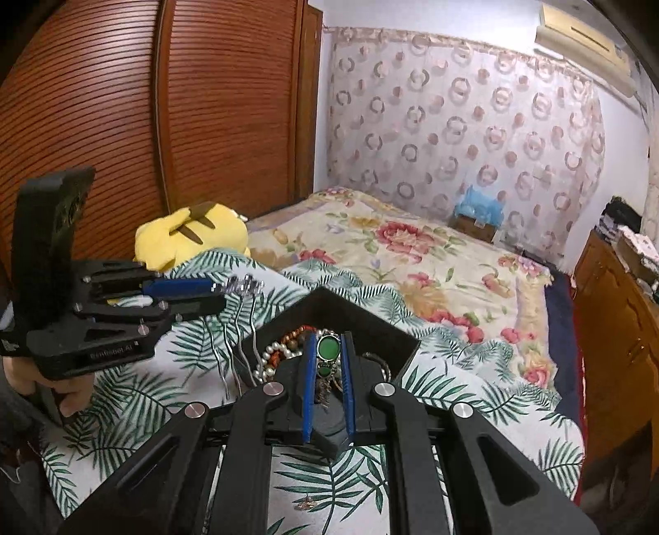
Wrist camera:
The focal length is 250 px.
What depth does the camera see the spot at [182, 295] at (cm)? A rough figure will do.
15
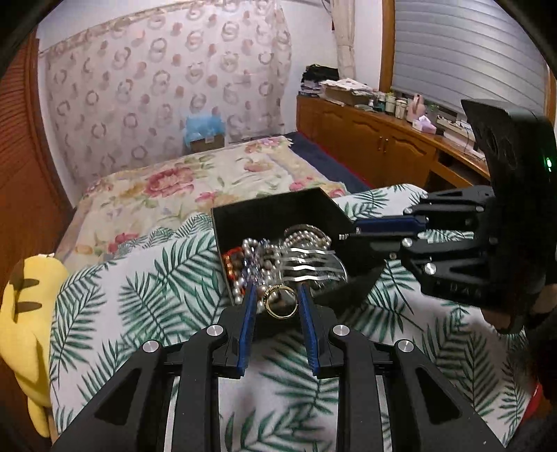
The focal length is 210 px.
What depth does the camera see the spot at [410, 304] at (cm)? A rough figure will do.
19
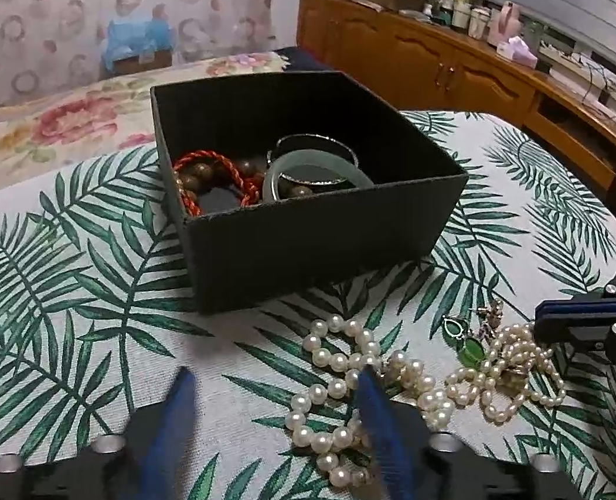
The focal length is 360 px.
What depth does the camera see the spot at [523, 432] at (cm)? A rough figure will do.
13
